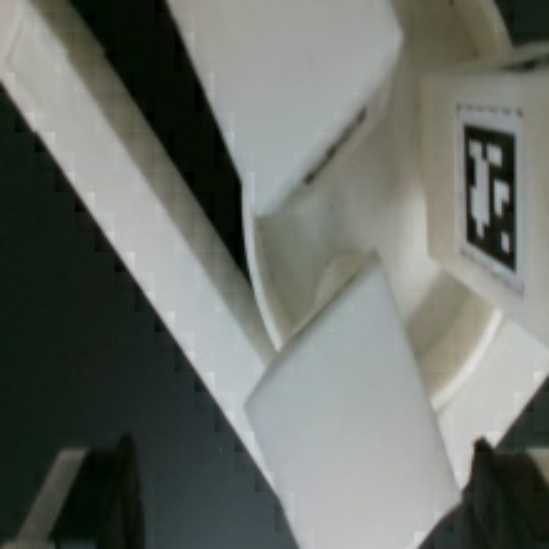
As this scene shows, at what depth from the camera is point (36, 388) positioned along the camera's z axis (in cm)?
19.6

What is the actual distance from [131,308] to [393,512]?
137 millimetres

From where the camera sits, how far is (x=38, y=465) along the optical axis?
20.4 centimetres

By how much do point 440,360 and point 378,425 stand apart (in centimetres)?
8.4

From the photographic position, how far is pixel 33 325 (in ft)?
0.625

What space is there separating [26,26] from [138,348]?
3.47 inches

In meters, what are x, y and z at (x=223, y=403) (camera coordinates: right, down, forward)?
(-0.020, 0.029, 0.157)

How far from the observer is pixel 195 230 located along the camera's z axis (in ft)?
0.517

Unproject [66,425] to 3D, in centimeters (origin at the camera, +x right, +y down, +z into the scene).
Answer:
(-10.4, 4.2, 19.9)

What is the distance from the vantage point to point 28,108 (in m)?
0.143

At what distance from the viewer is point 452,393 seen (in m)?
0.149

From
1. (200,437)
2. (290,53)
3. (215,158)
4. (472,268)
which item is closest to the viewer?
(290,53)

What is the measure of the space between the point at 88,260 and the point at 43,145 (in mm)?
34

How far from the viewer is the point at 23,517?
0.210 meters

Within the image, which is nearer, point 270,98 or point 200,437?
point 270,98

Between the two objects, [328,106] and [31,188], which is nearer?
[328,106]

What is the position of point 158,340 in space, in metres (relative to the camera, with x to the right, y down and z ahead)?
(-0.055, 0.018, 0.188)

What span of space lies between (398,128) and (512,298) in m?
0.066

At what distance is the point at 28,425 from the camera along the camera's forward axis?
200 mm

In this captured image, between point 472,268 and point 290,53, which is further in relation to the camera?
point 472,268

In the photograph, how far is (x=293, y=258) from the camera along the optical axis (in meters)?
0.166

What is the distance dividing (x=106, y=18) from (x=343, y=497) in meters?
0.143

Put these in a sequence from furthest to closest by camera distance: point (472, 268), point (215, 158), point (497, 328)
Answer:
point (215, 158) > point (497, 328) > point (472, 268)
